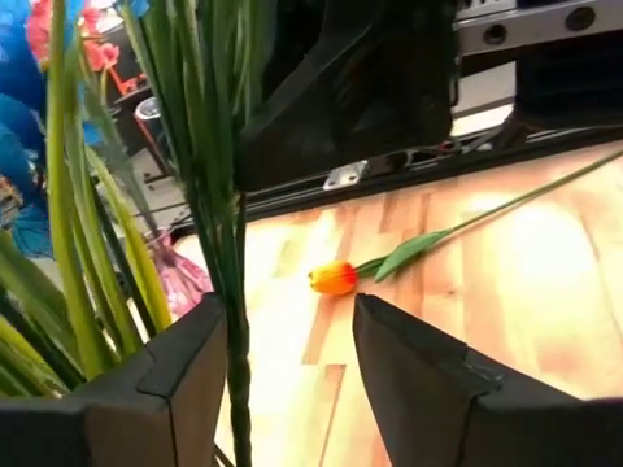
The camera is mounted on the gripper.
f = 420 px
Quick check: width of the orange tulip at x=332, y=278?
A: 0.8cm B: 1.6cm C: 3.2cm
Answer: C
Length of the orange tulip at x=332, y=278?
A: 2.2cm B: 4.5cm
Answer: B
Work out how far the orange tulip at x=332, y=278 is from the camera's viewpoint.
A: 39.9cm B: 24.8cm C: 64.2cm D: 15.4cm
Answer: A
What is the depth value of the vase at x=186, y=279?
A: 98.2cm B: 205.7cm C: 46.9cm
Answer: C
